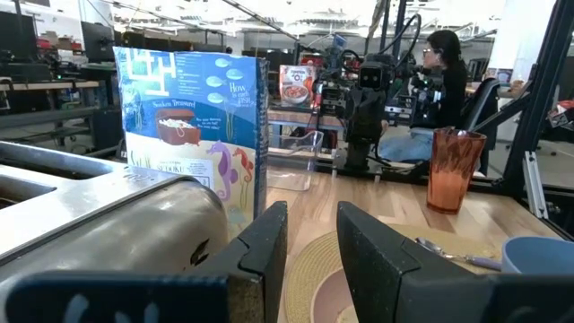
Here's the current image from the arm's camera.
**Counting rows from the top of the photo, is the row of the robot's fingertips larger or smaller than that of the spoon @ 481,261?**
smaller

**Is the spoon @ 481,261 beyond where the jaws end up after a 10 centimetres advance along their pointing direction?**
yes

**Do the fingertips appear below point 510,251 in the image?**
no

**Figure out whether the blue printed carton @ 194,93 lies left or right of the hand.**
left

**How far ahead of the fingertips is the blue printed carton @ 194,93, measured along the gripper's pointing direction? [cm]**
roughly 28.1 centimetres

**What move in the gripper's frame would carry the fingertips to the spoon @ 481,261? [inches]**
right 10.6 inches / down 8.8 inches / forward 9.9 inches

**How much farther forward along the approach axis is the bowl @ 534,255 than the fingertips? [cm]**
roughly 20.2 centimetres

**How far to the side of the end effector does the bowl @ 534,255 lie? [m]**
right 0.295 metres

